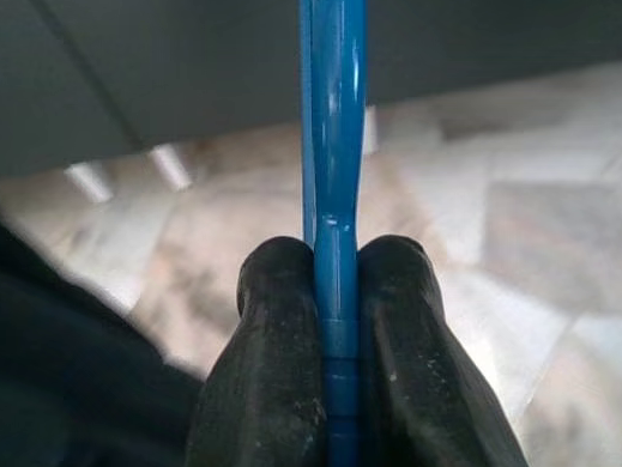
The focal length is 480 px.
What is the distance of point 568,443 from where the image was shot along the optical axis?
61.4 centimetres

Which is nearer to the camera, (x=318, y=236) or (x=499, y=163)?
(x=318, y=236)

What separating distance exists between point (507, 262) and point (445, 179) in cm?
19.7

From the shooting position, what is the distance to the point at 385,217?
86.9 cm

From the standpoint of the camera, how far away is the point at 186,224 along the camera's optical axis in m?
0.950

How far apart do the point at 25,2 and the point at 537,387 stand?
819mm

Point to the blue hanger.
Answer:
(331, 120)

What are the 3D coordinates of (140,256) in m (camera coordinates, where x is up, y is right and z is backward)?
(-0.046, -0.333, -0.927)

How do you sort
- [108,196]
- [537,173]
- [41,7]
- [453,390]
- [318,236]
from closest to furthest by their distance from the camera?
[453,390] < [318,236] < [41,7] < [537,173] < [108,196]

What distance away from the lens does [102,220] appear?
99.6cm

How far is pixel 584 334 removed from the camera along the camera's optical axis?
0.687 metres

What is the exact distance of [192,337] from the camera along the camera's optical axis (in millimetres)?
818

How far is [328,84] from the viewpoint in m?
0.077

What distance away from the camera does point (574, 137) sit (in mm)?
886

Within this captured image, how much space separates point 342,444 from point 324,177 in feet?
0.136

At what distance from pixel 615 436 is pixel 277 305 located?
27.93 inches

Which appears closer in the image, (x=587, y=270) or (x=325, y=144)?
(x=325, y=144)

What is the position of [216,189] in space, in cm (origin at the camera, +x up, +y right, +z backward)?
(8.9, -19.4, -98.3)
